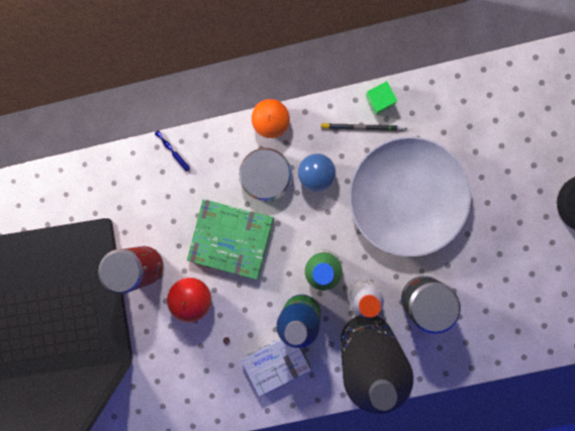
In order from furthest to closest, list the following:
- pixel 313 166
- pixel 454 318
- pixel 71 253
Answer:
pixel 71 253 > pixel 313 166 > pixel 454 318

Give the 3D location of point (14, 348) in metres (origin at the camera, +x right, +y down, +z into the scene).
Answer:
(-0.454, 0.222, 1.026)

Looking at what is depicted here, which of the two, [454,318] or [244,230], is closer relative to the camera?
[454,318]

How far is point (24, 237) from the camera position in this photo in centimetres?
102.7

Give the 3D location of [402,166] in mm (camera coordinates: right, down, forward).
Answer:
(187, -80, 990)

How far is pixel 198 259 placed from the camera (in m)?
0.995

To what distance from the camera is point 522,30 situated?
187.8 centimetres

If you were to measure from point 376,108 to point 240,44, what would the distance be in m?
0.959

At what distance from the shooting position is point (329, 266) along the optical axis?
2.872ft

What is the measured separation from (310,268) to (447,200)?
0.842 ft

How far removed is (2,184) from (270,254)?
1.546 ft

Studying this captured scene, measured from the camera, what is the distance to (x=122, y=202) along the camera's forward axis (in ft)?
3.371

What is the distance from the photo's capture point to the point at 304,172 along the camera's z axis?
0.951m

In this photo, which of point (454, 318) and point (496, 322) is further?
point (496, 322)

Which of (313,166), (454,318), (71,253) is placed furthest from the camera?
(71,253)

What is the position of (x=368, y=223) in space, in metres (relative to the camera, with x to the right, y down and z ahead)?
(0.129, 0.013, 0.980)

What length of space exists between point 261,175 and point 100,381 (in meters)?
0.404

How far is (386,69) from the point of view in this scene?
1.907 meters

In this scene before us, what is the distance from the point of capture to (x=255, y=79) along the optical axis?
76.25 inches

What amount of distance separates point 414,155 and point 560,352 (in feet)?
1.279

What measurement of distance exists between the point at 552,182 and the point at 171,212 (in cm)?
62.0

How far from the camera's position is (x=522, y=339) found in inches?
38.57

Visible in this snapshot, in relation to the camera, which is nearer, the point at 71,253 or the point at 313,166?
the point at 313,166
